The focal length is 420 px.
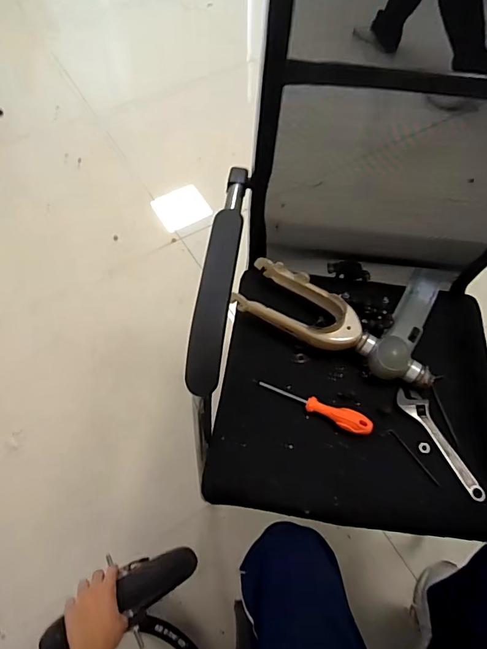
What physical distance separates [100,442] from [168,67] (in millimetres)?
2008

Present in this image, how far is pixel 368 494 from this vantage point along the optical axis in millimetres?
634

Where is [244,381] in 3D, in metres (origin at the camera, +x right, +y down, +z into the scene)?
(0.002, 0.096, 0.712)

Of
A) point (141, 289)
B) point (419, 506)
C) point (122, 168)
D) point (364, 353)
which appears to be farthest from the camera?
point (122, 168)

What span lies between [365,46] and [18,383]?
88.27 inches

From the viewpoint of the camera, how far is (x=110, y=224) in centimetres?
148.8

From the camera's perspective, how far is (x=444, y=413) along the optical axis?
2.268 ft

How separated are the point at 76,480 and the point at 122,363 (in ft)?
1.126

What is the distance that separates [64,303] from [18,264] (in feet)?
0.769

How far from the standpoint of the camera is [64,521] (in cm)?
105.0

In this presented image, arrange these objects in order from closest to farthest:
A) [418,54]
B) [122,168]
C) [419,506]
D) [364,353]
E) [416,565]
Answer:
[419,506]
[364,353]
[416,565]
[122,168]
[418,54]

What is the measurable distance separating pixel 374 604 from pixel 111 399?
0.835 meters

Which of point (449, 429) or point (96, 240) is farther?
point (96, 240)

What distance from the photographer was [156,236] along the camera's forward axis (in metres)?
1.470

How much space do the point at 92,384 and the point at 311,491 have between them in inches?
32.09

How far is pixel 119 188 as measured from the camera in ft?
5.085

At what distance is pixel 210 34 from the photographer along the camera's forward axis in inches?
92.85

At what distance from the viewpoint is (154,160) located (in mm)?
1545

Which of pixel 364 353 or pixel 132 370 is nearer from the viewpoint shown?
pixel 364 353

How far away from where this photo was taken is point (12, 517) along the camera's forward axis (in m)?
1.047

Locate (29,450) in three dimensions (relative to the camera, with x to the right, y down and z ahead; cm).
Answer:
(-57.8, 34.0, 113.5)

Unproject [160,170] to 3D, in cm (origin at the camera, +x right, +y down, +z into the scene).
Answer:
(-30.2, -55.8, 152.8)

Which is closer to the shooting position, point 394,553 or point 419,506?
point 419,506
